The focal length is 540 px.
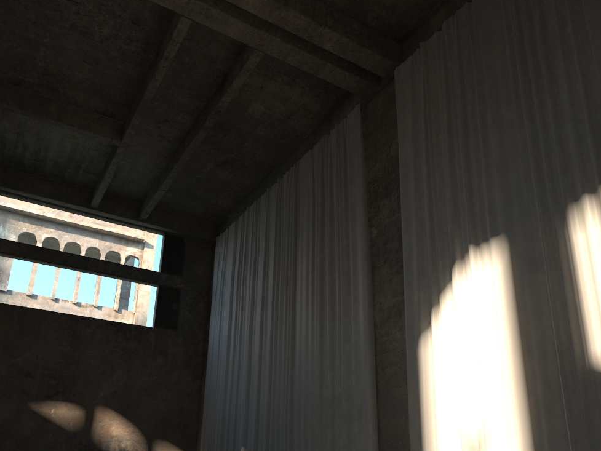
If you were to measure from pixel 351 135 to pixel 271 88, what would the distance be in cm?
216

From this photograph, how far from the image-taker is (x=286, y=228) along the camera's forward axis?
514 inches

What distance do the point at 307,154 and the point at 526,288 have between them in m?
7.41

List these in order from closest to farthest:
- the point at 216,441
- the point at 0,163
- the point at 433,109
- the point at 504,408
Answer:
1. the point at 504,408
2. the point at 433,109
3. the point at 216,441
4. the point at 0,163

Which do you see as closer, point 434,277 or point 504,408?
point 504,408

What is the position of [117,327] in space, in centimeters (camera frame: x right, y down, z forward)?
(-529, 292, 1539)

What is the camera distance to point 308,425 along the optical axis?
10104 mm

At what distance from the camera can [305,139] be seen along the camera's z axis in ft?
45.5

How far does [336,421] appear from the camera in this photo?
30.9 ft

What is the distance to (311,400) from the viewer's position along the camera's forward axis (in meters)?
10.2

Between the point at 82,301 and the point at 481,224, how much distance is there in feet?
127

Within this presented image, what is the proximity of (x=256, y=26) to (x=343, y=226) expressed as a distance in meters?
3.94

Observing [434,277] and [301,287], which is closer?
[434,277]

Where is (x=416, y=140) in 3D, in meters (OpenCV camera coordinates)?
(2.00, -1.44, 9.55)

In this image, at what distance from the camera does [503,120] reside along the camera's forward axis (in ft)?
25.8

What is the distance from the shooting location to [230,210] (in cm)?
1720

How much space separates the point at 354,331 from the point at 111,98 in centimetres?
772

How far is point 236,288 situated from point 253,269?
105cm

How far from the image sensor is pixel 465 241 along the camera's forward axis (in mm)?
7897

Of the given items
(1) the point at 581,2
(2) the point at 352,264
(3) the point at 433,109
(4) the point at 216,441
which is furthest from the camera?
(4) the point at 216,441

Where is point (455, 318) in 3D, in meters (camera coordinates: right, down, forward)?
(2.19, 1.31, 7.51)

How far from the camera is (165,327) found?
16132 mm

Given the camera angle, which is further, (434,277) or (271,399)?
(271,399)
